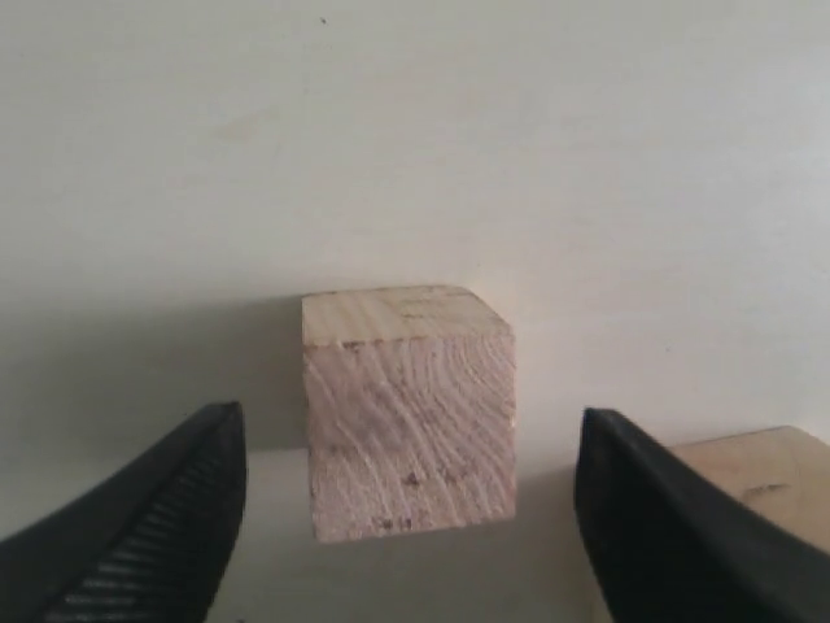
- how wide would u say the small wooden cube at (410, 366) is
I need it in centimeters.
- about 4.9 cm
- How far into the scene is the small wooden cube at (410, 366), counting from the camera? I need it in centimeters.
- about 14.8 cm
